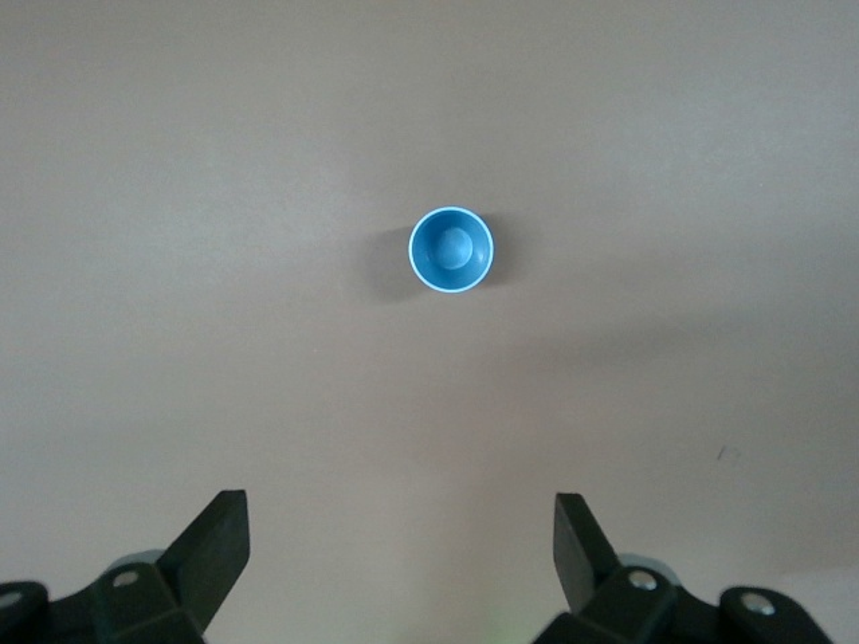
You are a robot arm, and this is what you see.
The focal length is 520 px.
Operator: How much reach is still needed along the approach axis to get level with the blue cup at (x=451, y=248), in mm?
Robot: 411 mm
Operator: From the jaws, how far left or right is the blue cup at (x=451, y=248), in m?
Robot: 0.029 m to the right
